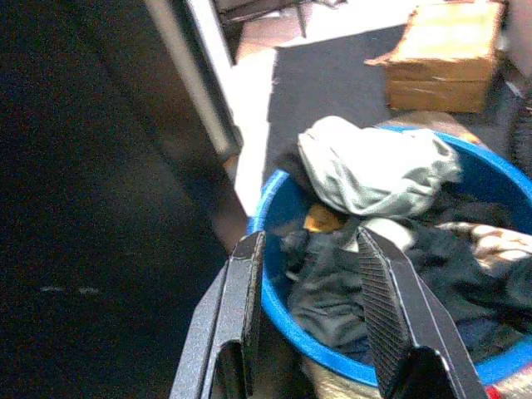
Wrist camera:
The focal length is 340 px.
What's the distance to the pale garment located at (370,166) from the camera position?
The camera is 37.9 cm from the pale garment located at (370,166).
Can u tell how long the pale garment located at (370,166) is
Maybe 19.5 cm.
